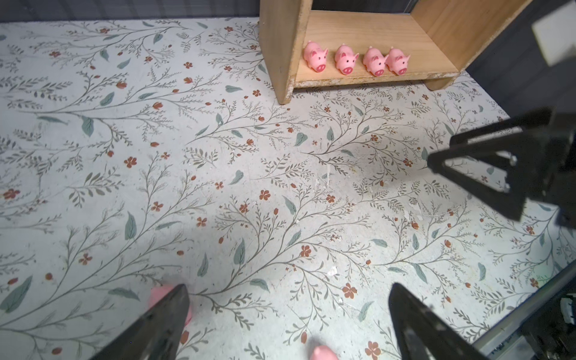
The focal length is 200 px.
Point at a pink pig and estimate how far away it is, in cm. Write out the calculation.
Position in the image: (345, 58)
Endpoints: (335, 54), (355, 64)
Size in pixels = √((355 − 335)² + (64 − 54)²) = 22 px
Actual size ≈ 3.7 cm
Distance = focal length × actual size ÷ size in pixels = 200 × 3.7 ÷ 22 = 33.6 cm
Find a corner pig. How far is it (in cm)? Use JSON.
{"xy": [397, 61], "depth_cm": 36.7}
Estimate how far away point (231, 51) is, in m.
0.43
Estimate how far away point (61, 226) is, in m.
0.24
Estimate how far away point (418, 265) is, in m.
0.30
